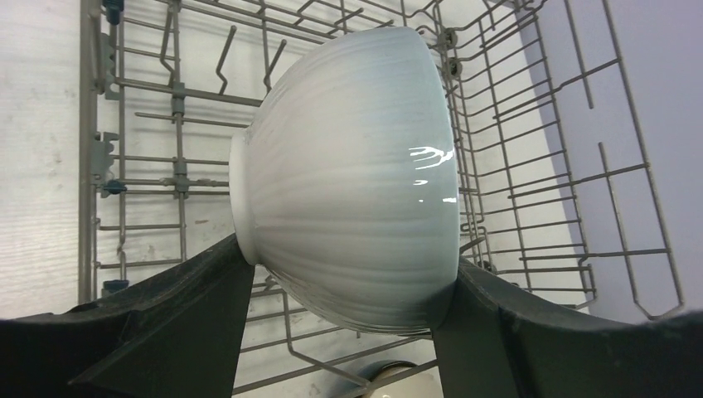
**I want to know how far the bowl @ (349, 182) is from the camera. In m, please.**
Somewhere near 0.089 metres.

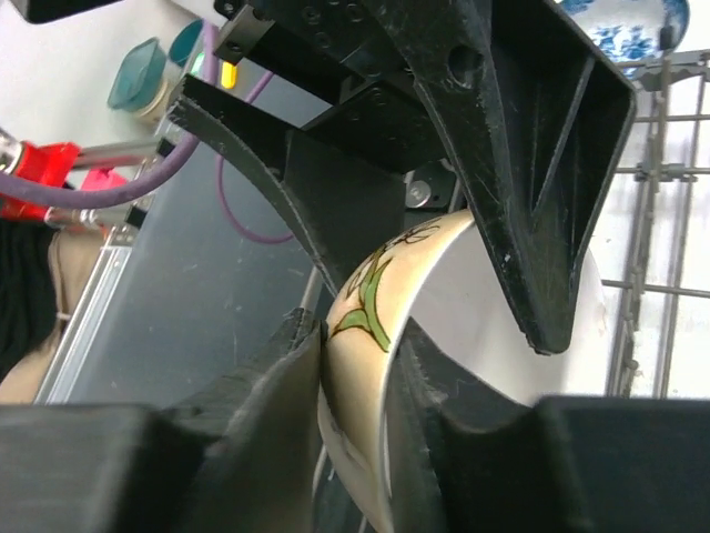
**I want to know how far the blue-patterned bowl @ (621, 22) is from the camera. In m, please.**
Somewhere near 0.392 metres.

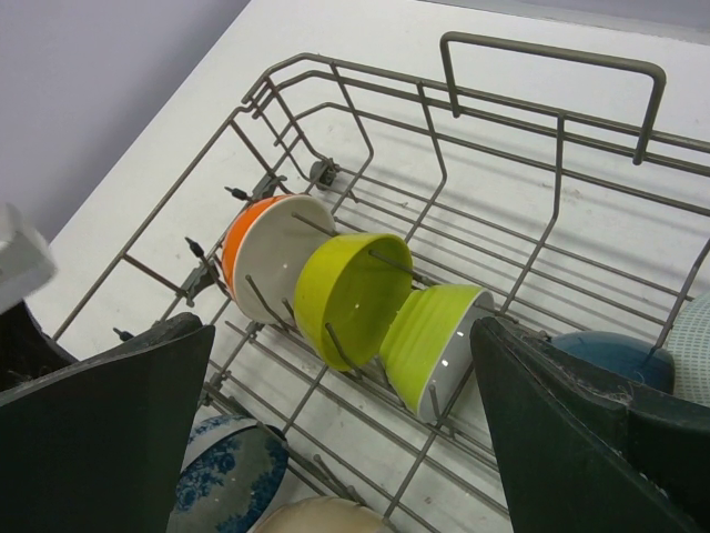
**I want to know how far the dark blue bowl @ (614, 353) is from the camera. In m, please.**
Somewhere near 0.273 metres.

